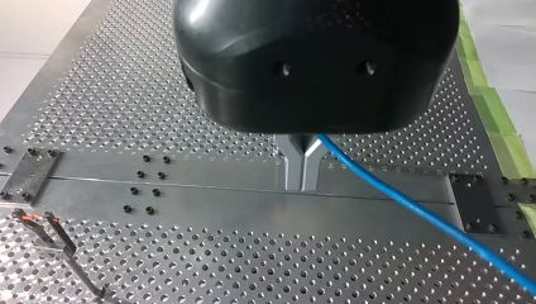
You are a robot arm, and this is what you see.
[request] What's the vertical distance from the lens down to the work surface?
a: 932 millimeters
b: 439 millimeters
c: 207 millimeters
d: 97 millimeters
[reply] b
